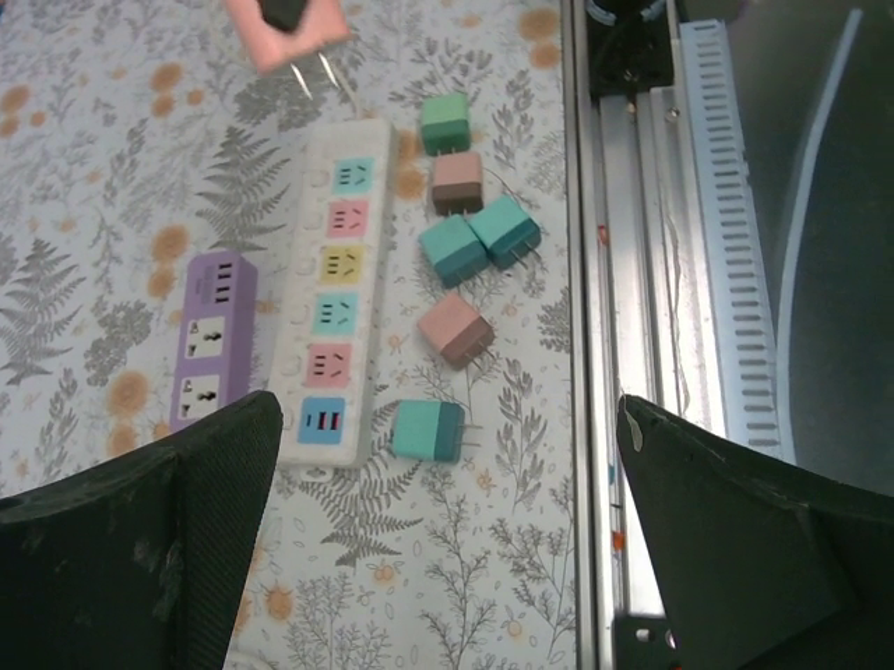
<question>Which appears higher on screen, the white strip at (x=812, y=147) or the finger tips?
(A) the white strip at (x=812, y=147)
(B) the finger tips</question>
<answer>(A) the white strip at (x=812, y=147)</answer>
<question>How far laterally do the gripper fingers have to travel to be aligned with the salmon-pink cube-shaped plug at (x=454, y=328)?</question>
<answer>0.6 cm right</answer>
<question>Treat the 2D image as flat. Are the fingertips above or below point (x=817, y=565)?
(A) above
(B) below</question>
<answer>(A) above</answer>
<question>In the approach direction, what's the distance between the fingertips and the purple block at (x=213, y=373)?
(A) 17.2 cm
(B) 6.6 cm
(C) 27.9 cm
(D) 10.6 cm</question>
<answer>(A) 17.2 cm</answer>
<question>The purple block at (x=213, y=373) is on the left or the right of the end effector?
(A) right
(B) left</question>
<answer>(B) left</answer>
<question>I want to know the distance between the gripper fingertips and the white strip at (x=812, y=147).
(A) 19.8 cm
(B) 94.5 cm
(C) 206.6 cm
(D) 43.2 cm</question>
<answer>(D) 43.2 cm</answer>
